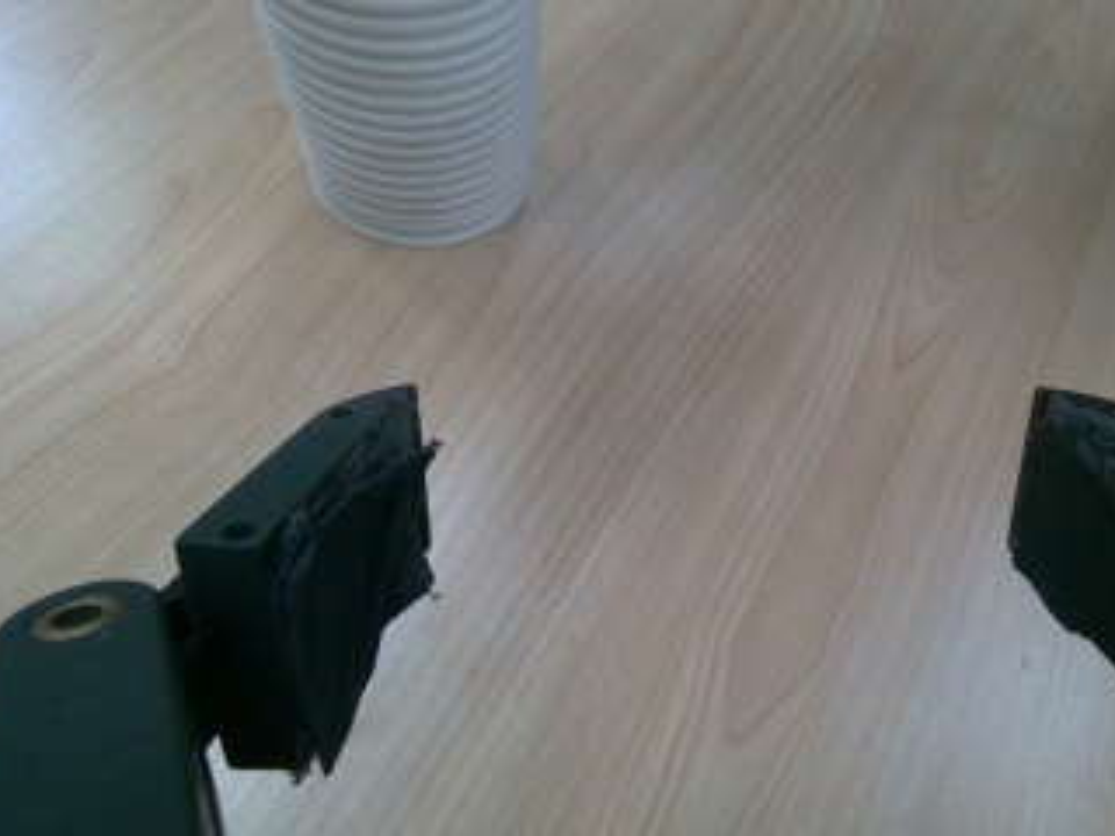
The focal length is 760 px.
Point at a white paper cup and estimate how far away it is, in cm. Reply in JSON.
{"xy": [405, 74], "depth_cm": 18.1}
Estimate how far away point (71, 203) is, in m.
0.223
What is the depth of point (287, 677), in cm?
6.5
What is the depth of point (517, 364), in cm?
22.2
